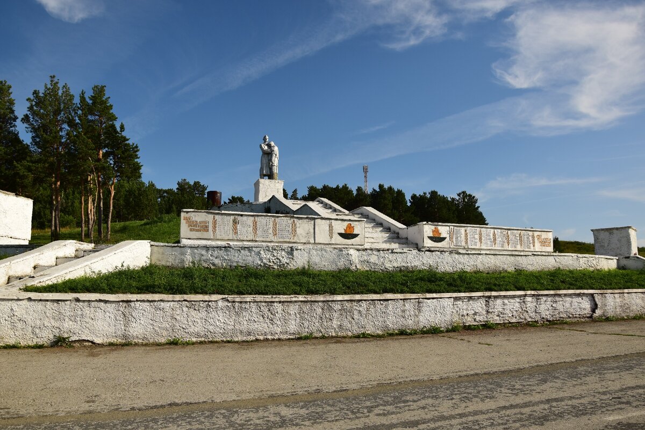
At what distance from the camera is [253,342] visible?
7441 mm

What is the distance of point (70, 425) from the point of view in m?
3.85

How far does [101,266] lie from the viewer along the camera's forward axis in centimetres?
874

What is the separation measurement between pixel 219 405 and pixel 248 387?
0.62m

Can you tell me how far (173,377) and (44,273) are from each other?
4113 mm

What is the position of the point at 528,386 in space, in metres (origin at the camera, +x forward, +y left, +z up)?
(5.11, -2.34, -1.95)

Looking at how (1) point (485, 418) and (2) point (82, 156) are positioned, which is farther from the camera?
(2) point (82, 156)

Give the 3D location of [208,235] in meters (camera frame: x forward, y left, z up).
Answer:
(12.07, 3.07, -0.56)

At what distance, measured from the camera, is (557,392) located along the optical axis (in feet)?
16.0

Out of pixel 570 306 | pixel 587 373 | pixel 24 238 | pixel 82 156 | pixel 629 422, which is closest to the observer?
pixel 629 422

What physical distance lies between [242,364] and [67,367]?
2.16m

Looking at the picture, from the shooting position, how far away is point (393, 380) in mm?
5367

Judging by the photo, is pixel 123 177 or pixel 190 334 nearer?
pixel 190 334

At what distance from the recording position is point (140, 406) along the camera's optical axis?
435cm

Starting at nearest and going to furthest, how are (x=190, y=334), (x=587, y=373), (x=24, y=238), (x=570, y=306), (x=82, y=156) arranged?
(x=587, y=373) < (x=190, y=334) < (x=570, y=306) < (x=24, y=238) < (x=82, y=156)

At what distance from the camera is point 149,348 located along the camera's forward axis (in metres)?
6.84

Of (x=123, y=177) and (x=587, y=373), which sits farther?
(x=123, y=177)

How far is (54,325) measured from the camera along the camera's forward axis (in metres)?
6.72

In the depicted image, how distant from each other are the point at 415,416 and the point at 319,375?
169 cm

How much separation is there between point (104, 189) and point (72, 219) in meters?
16.8

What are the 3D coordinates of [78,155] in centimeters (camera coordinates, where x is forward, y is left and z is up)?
(2314, 1255, 306)

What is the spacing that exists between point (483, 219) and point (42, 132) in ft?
92.3

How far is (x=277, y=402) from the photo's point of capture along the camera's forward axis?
455 cm
